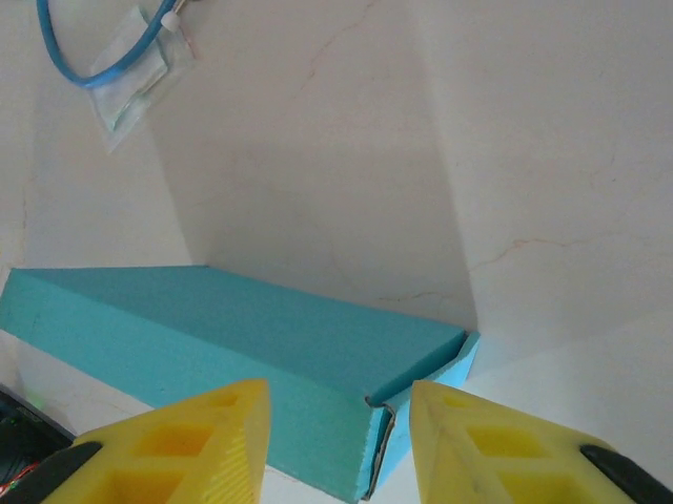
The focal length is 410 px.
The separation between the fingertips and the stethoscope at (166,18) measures 12.6 inches.
